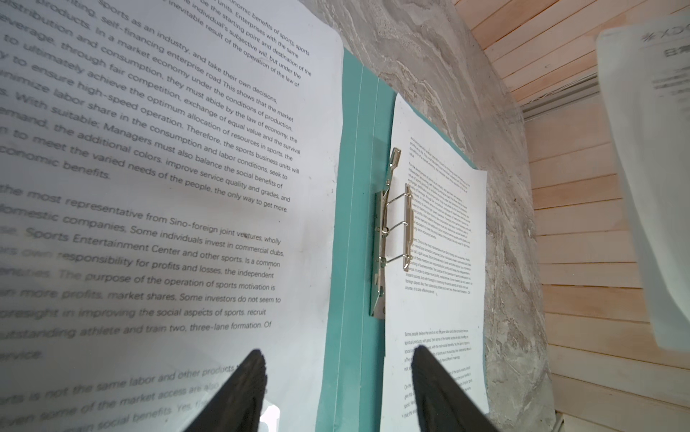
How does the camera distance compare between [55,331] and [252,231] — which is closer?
[55,331]

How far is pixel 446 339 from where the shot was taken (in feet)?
0.841

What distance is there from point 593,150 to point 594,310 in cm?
35.5

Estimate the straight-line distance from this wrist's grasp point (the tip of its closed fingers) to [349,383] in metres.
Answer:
0.093

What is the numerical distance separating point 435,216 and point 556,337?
0.599 meters

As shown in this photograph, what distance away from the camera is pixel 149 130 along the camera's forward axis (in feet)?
0.365

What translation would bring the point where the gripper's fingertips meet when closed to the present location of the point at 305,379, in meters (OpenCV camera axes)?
(-0.019, 0.039, 0.053)

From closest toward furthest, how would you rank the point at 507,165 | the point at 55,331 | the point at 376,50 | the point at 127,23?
the point at 55,331, the point at 127,23, the point at 376,50, the point at 507,165

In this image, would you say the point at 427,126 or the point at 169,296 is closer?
the point at 169,296

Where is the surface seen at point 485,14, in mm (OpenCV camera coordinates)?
(272, -358, 446)

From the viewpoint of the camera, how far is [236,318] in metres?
0.126

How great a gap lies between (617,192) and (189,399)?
0.845 meters

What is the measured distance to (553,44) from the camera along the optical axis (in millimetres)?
499

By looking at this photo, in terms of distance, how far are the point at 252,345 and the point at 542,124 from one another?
877mm

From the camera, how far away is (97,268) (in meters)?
0.096

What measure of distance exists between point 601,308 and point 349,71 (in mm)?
742

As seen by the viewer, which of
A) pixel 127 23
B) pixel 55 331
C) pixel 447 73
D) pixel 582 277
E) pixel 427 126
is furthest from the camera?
pixel 582 277

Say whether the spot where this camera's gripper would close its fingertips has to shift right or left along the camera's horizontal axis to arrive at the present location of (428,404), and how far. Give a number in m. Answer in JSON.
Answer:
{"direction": "right", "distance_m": 0.030}

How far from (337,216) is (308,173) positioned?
0.036m

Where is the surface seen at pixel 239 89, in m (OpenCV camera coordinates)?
(-0.058, -0.072, 0.141)

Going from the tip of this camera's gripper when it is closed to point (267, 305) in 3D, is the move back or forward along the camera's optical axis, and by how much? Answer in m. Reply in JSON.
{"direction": "forward", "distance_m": 0.043}

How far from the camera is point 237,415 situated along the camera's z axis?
69mm

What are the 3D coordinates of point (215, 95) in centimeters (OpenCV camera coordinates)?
(-6.7, -6.4, 13.2)

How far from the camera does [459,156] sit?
0.328 metres

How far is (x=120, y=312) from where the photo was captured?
98 mm

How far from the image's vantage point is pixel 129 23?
11.1 cm

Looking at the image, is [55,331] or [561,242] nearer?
[55,331]
